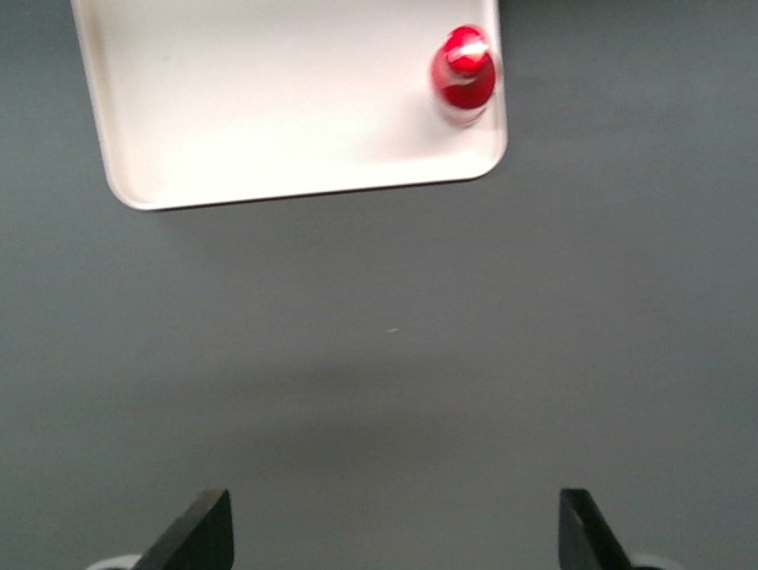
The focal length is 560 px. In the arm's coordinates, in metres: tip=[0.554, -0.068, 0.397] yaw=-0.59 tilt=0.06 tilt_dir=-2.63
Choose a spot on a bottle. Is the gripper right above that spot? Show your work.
Bottle: pixel (464, 72)
Spot straight below the gripper: (427, 287)
Gap right in the picture ≈ 0.035 m
Gap up in the picture ≈ 0.179 m
Picture right, in the arm's axes = (cos(yaw), sin(yaw)) = (cos(-0.59), sin(-0.59)) = (0.831, -0.556)
Picture up, in the arm's axes = (-sin(yaw), cos(yaw)) = (0.556, 0.831)
Move = gap right * picture right + gap up * picture up = 0.035 * (0.831, -0.556) + 0.179 * (0.556, 0.831) = (0.129, 0.129) m
Goal = tip + move = (0.554, -0.068) + (0.129, 0.129) = (0.683, 0.061) m
Distance to move = sqrt(0.129^2 + 0.129^2) = 0.182 m
Lined up (within 0.02 m)? 0.182 >= 0.02, so no
